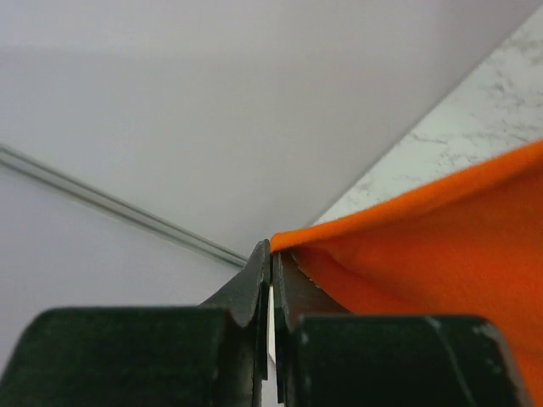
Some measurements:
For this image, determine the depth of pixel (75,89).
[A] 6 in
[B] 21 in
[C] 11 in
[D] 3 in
[B]
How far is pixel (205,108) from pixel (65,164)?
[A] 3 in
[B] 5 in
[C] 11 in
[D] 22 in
[C]
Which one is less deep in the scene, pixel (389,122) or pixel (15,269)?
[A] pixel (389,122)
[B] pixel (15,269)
[B]
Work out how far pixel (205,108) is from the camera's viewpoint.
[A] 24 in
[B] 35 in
[A]
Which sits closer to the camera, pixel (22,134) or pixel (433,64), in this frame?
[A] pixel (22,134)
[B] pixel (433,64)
[A]
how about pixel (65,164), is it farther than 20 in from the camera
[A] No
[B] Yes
[B]
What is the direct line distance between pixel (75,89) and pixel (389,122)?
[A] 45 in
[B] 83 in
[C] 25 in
[C]
